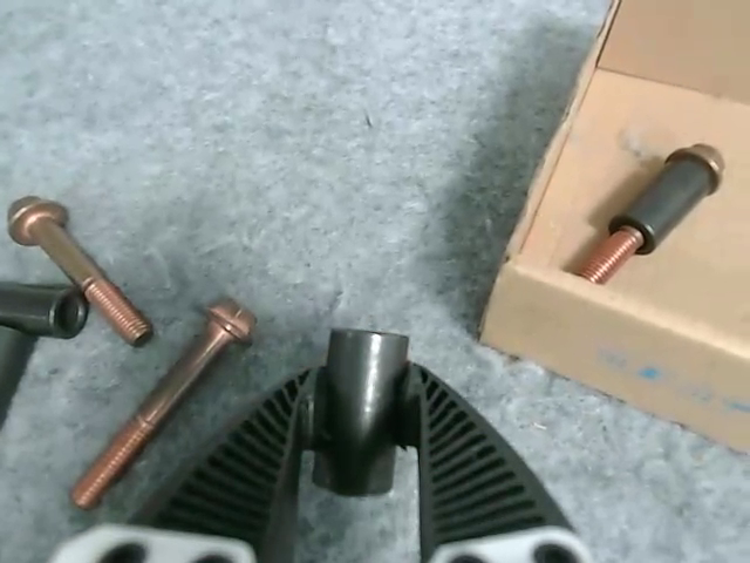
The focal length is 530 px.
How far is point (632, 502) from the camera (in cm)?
15.1
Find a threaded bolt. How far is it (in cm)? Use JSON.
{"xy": [38, 219], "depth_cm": 19.4}
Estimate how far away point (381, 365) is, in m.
0.124
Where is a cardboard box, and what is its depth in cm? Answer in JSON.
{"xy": [658, 337], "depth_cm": 12.6}
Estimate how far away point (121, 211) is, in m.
0.208
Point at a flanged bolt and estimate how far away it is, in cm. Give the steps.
Location: (691, 175)
Endpoints: (635, 201), (668, 234)
Apparent size = sqrt((668 - 635)^2 + (234 - 201)^2) = 47 px
Actual size: about 1.5 cm
Depth = focal length * actual size / apparent size = 530 * 1.5 / 47 = 16.9 cm
